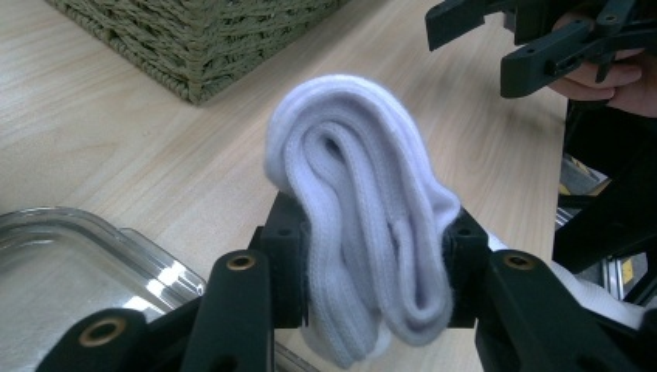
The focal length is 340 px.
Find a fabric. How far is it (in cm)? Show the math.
Position in the image: (347, 158)
Opposite edges: (337, 77), (397, 335)
Span in pixels = √((397 - 337)² + (335 - 77)²) = 265 px
Physical span ≈ 6.2 cm
Distance = focal length · physical span / span in pixels = 340 · 6.2 / 265 = 8.0 cm
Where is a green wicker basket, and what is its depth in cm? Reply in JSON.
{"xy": [197, 42], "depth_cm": 15.2}
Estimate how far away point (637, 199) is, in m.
0.367
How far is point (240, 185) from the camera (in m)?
0.170
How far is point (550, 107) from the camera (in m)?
0.323
